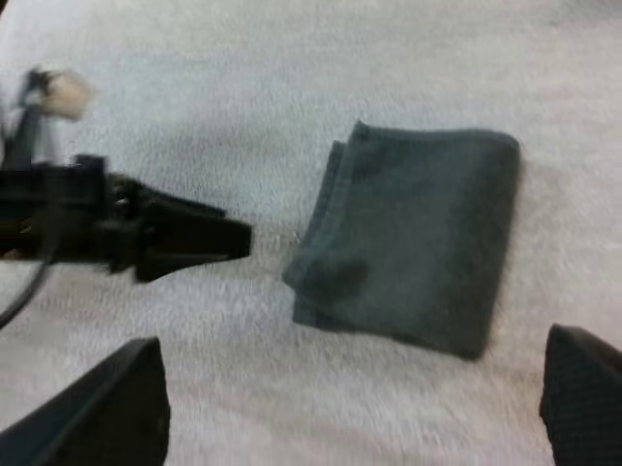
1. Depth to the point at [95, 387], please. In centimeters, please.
9 centimeters.
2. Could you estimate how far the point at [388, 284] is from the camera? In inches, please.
17 inches.
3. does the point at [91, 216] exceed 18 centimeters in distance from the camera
Yes.
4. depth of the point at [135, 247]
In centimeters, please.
33 centimeters.
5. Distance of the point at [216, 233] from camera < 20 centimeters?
No.
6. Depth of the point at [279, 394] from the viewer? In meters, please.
0.43 meters.
